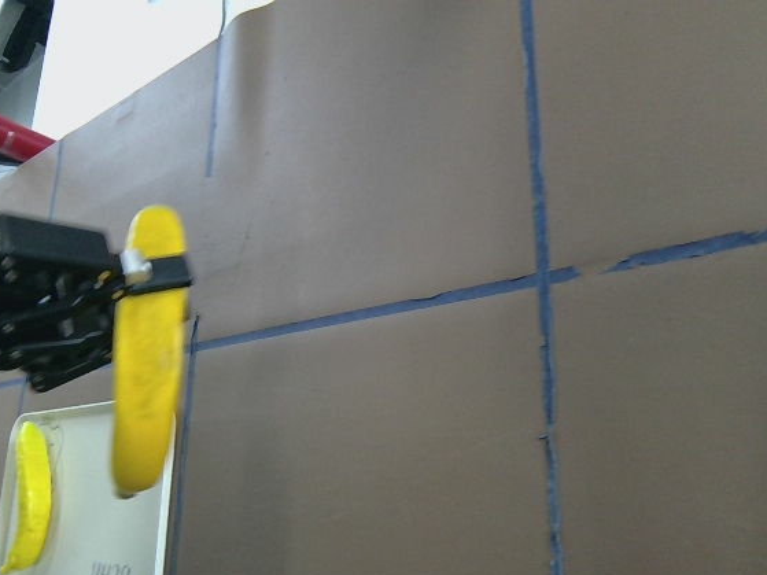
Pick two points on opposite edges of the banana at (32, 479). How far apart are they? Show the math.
True size ~ 17.5 cm
Endpoints: (22, 568), (39, 429)
Size in pixels = sqrt((39 - 22)**2 + (568 - 429)**2) = 140 px
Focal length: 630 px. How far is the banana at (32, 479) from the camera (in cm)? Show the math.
Distance from the camera = focal length * true size / size in pixels = 630 * 17.5 / 140 = 78.8 cm
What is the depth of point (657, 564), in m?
0.371
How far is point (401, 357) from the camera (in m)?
0.518
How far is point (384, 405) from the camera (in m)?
0.518
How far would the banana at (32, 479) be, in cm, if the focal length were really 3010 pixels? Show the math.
Distance from the camera = focal length * true size / size in pixels = 3010 * 17.5 / 140 = 376.2 cm
